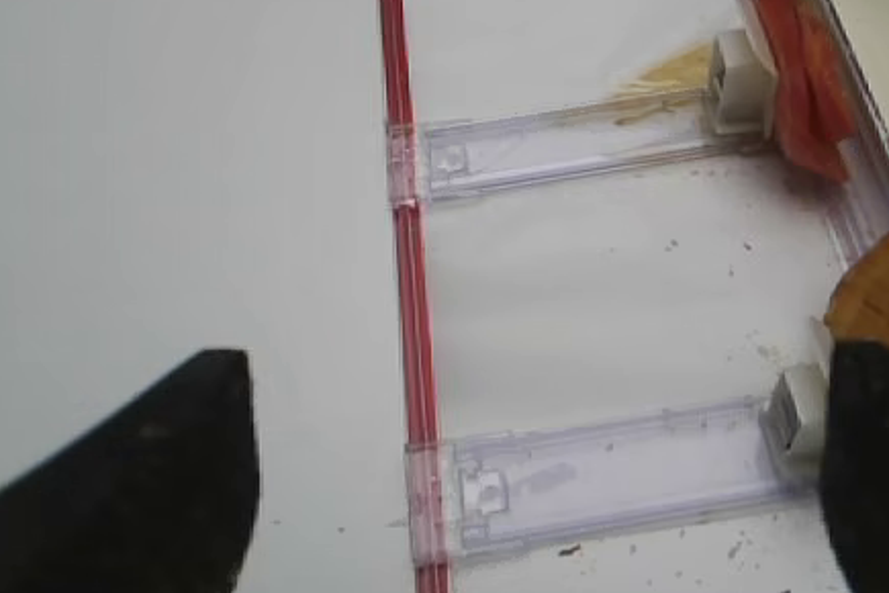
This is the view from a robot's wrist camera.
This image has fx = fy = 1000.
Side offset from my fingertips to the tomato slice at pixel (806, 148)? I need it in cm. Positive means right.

10.1

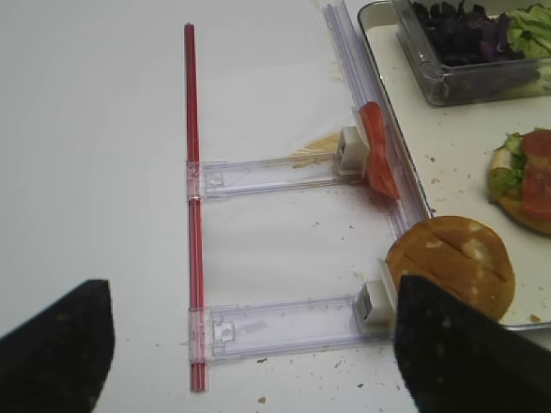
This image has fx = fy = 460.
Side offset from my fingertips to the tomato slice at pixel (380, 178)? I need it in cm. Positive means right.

10.3

